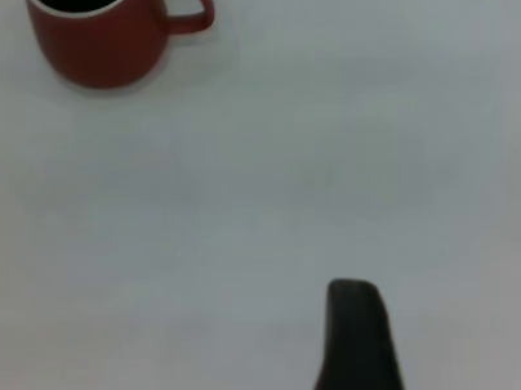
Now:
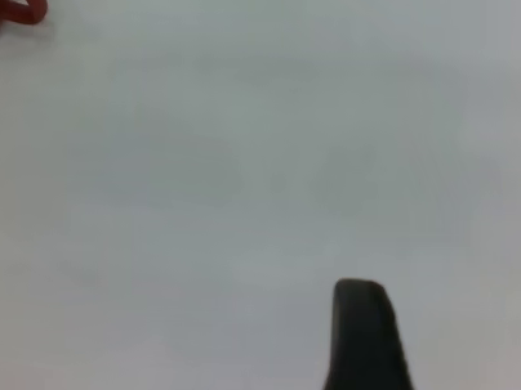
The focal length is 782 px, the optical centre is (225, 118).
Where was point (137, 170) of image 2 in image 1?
[109, 209]
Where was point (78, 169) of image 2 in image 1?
[50, 215]
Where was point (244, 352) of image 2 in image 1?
[234, 377]
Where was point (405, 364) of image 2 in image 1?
[393, 369]
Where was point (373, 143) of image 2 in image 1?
[338, 154]
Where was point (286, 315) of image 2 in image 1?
[272, 336]
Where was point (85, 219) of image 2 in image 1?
[63, 264]
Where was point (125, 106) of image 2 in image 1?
[91, 146]
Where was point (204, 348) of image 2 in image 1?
[195, 378]
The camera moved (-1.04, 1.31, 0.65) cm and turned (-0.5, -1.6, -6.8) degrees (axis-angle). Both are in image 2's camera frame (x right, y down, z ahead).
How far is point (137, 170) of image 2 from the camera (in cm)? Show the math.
In image 1: (109, 209)
Lens distortion: small
With the camera's turn undone = (109, 209) rotated by (0.5, 1.6, 6.8) degrees = (122, 189)
Parallax in y = 189 − 170 = 19 px
Pixels from centre = 189 − 118 = 71 px
Depth = (focal length × move down − pixels from centre × move ahead) / parallax = (782 × 1.31 − 71 × 0.65) / 19 = (1024.42 − 46.15) / 19 = 978.27 / 19 = 51.5 cm
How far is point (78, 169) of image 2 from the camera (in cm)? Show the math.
In image 1: (50, 215)
Lens distortion: small
With the camera's turn undone = (50, 215) rotated by (0.5, 1.6, 6.8) degrees = (63, 188)
Parallax in y = 188 − 169 = 19 px
Pixels from centre = 188 − 118 = 70 px
Depth = (focal length × move down − pixels from centre × move ahead) / parallax = (782 × 1.31 − 70 × 0.65) / 19 = (1024.42 − 45.5) / 19 = 978.92 / 19 = 51.5 cm
